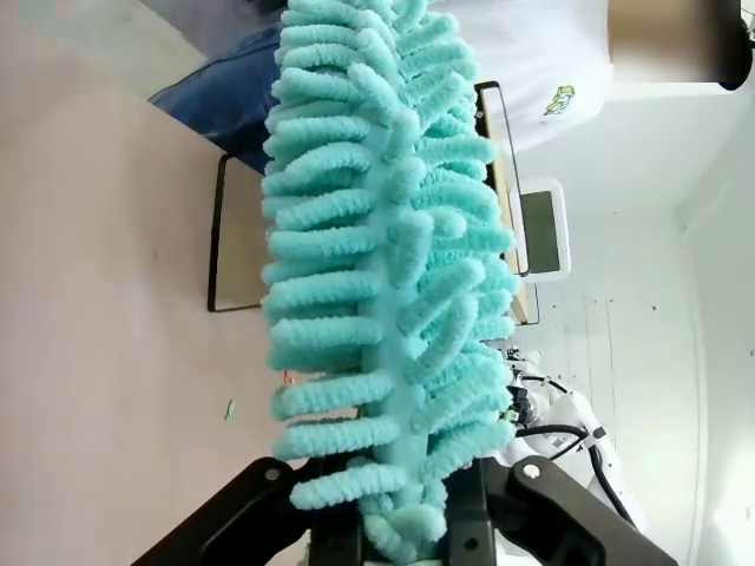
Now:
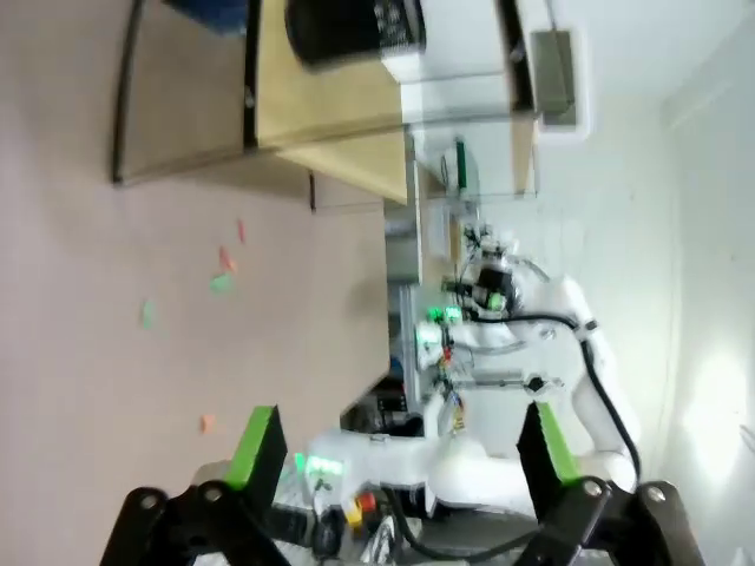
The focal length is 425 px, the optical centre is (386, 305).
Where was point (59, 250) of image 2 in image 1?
[171, 354]
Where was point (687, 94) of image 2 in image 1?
[700, 197]
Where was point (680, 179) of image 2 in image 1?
[699, 283]
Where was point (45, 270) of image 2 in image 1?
[161, 367]
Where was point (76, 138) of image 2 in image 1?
[183, 274]
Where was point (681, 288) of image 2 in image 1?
[707, 390]
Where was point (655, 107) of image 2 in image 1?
[671, 215]
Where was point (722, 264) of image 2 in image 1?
[744, 360]
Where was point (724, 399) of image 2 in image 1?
[753, 491]
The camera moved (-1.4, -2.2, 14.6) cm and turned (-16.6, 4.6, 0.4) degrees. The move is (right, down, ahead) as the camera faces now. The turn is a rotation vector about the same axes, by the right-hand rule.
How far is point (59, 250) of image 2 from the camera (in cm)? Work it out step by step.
In image 1: (171, 354)
Lens distortion: too large to triangulate
Depth ≈ 27.0 cm
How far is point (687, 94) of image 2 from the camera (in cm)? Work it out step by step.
In image 1: (700, 197)
Lens distortion: too large to triangulate
Depth ≈ 290.9 cm
